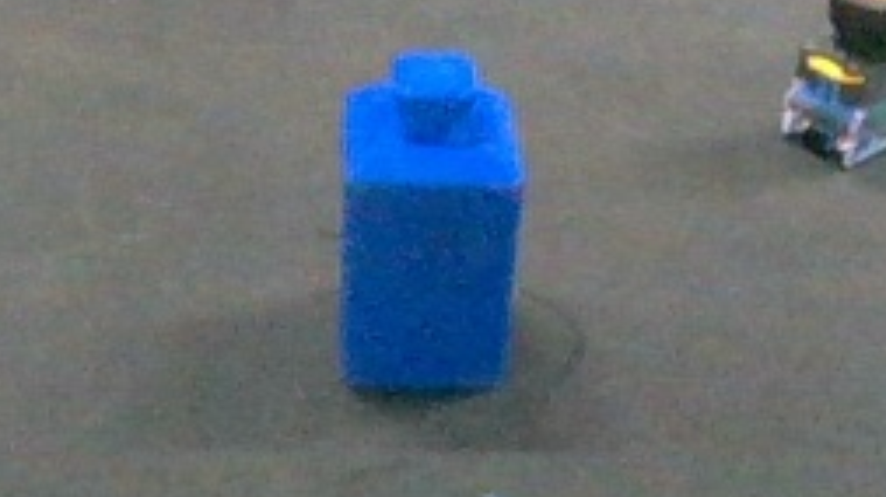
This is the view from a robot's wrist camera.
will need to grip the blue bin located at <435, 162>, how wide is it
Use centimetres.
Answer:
4.6 centimetres
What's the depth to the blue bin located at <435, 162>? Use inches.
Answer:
14.5 inches
